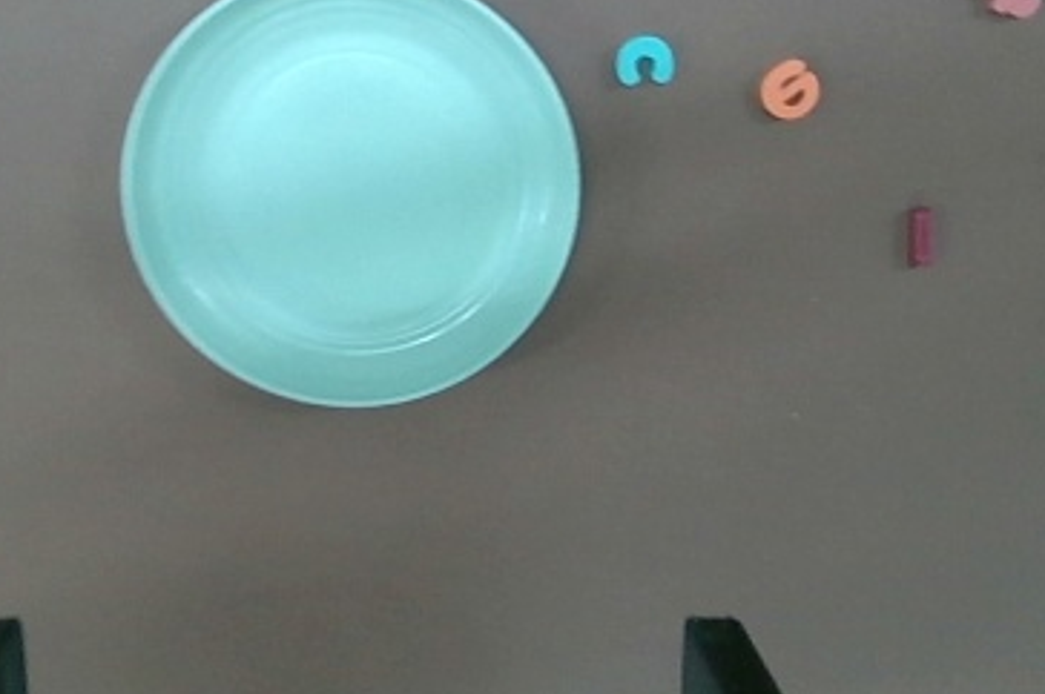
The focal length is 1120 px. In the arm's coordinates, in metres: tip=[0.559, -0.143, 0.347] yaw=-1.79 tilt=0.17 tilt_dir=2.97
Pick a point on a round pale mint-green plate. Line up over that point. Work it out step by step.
Round pale mint-green plate: pixel (351, 164)
Going straight down, the gripper lands at: (397, 162)
Gap right in the image: about -0.020 m
Gap up in the image: about 0.000 m
Image right, in the arm's axes = (cos(yaw), sin(yaw)) = (cos(-1.79), sin(-1.79)) = (-0.217, -0.976)
Image up, in the arm's axes = (-sin(yaw), cos(yaw)) = (0.976, -0.217)
Move = gap right * image right + gap up * image up = -0.020 * (-0.217, -0.976) + 0.000 * (0.976, -0.217) = (0.004, 0.020) m
Goal = tip + move = (0.559, -0.143) + (0.004, 0.020) = (0.563, -0.123) m
Distance to move = sqrt(0.004^2 + 0.020^2) = 0.02040 m
Lined up before the move (within 0.02 m)? 0.02040 >= 0.02, so no
